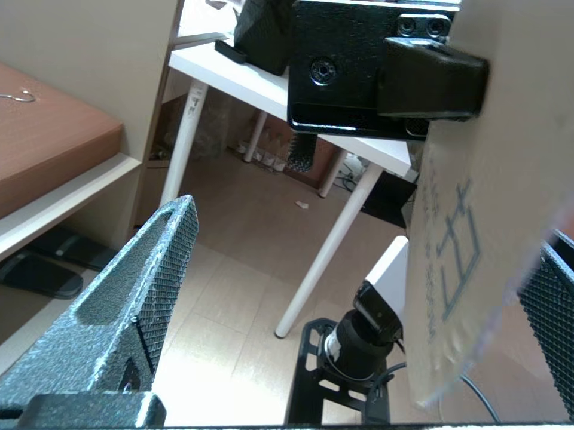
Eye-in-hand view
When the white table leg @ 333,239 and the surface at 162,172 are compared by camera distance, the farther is the surface at 162,172.
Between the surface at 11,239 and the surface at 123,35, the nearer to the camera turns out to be the surface at 11,239.
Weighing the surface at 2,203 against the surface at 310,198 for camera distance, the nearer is the surface at 2,203.
